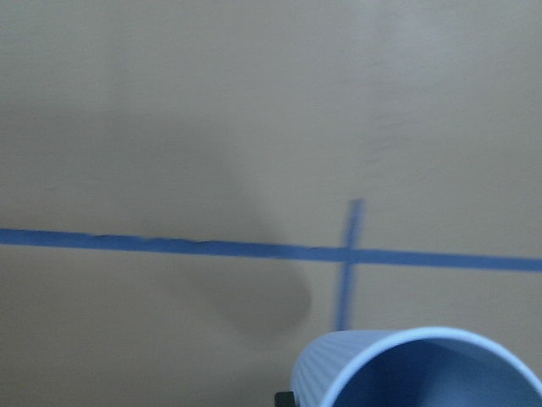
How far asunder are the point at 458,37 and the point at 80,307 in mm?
310

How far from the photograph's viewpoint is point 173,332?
0.256 metres

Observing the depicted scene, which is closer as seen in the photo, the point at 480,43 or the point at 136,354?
the point at 136,354

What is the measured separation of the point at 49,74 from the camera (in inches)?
9.56

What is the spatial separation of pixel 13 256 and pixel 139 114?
0.385 feet

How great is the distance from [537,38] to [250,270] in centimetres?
26.1

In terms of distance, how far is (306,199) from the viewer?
263 mm

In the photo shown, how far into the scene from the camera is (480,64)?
0.901ft

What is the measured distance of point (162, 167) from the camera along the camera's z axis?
9.94 inches

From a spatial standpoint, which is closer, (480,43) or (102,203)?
(102,203)

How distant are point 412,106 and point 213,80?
13.5 centimetres

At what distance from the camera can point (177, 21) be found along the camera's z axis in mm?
250

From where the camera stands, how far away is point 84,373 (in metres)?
0.250

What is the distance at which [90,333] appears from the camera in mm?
250

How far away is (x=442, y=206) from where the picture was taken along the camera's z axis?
275mm

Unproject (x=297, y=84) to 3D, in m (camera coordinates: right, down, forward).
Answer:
(0.017, -0.080, 0.260)

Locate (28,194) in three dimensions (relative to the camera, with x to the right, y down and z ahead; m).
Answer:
(-0.151, -0.007, 0.244)

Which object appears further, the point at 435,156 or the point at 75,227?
the point at 435,156

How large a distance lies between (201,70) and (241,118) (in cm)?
3.9

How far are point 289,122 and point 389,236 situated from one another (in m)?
0.103

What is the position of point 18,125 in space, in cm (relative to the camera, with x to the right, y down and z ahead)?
(-15.6, -5.0, 24.2)
